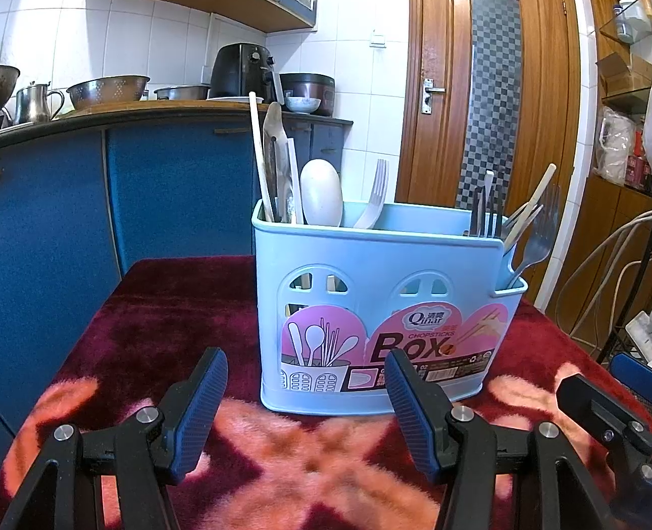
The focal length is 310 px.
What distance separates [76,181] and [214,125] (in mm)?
379

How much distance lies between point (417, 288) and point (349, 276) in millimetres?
41

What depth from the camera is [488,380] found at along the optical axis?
0.25m

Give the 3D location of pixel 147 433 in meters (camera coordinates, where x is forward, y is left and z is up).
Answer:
(0.062, 0.046, -0.044)

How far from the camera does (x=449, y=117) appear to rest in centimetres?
128.1

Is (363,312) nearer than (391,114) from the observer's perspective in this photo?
Yes

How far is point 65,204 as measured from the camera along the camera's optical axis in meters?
0.38

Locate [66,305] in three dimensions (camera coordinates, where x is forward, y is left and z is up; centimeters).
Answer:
(41.0, 46.4, -7.0)

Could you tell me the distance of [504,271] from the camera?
0.22m

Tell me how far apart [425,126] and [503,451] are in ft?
5.02

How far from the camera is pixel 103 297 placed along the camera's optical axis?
0.49 meters

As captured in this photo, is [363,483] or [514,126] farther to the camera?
[514,126]

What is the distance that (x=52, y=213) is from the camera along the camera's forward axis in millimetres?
354

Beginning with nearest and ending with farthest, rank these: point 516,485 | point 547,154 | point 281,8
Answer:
1. point 516,485
2. point 281,8
3. point 547,154

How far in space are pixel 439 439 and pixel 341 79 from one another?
167.3 centimetres

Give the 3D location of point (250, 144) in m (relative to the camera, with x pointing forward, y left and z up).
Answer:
(0.828, 0.213, 0.348)

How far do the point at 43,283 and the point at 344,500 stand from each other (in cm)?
54.3

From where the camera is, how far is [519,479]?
0.06 metres

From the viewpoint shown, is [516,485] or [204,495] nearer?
[516,485]

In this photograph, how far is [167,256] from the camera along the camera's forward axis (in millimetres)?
643

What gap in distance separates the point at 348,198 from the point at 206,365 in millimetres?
1609

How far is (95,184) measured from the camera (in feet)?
1.39

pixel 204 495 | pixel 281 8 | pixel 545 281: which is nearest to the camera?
pixel 204 495
